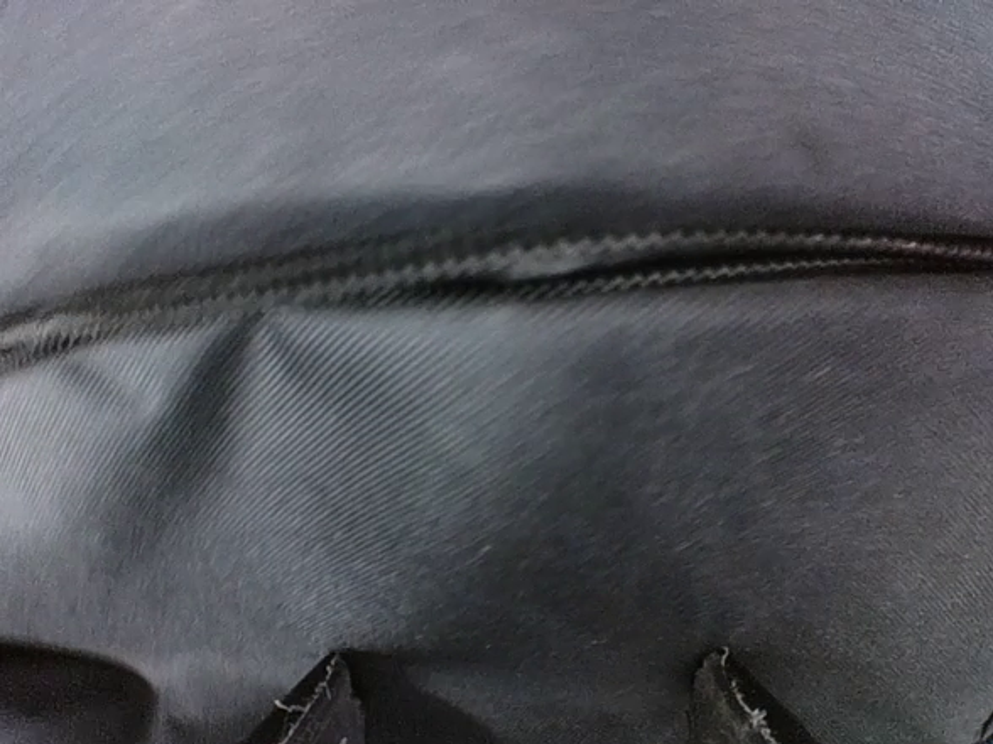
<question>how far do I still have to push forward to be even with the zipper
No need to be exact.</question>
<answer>16 mm</answer>
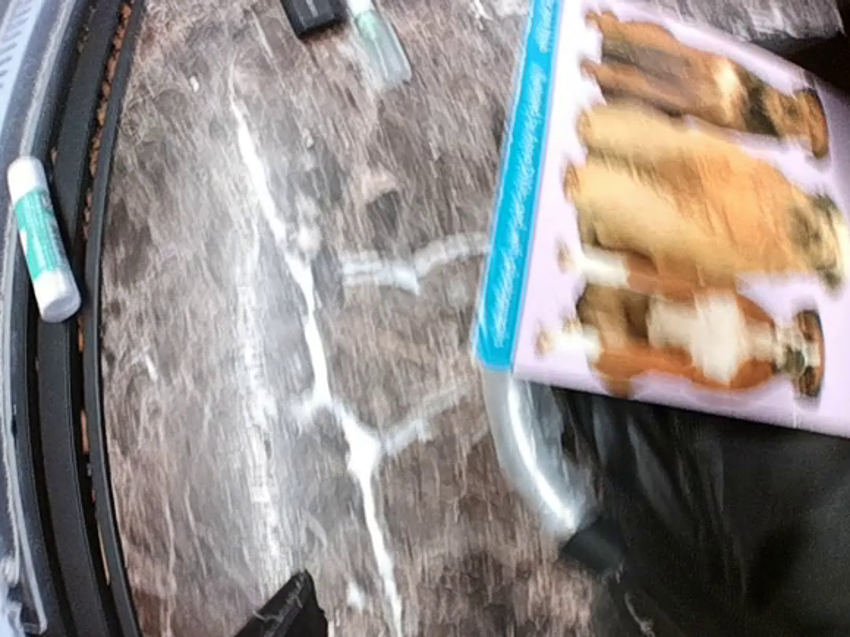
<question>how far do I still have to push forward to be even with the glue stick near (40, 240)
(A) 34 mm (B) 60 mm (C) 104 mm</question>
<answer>(C) 104 mm</answer>
